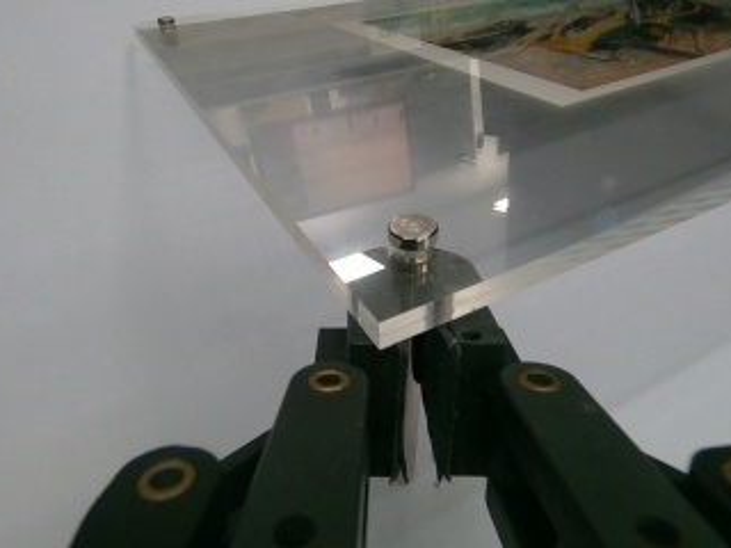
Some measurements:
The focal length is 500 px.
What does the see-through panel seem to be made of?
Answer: Clear acrylic or glass
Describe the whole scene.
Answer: A clear, thick panel with a white-bordered colourful picture extends across the upper part of the view, with shiny round metal fasteners at two of its corners. Black gripper fingers with brass-coloured rings at their joints reach in from the bottom toward the nearest corner. The background is a plain, pale surface, and the panel shows some bright reflections.
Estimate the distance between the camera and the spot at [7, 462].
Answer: 114 mm
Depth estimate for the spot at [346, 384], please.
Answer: 68 mm
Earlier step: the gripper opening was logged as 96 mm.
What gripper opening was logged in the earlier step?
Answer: 96 mm
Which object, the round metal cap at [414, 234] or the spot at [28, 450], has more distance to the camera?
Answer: the spot at [28, 450]
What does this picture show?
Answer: A black robotic gripper is positioned at the corner of a clear panel that has shiny metal fasteners and a colourful picture in it.
